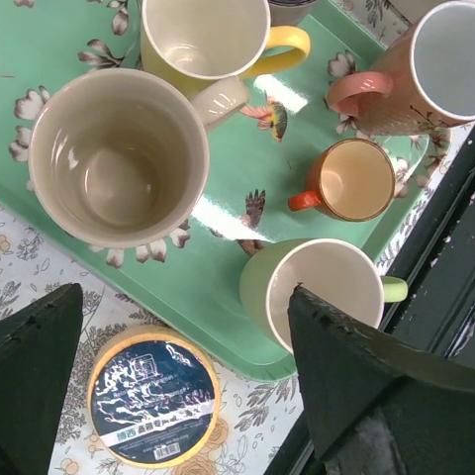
the mug at (435, 83) along-axis offset from fingertips	22.8 centimeters
jaw tip to the small orange cup distance	23.2 centimeters
the tray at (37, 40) left-right relation to gripper	left
the mug at (435, 83) left/right of gripper	right
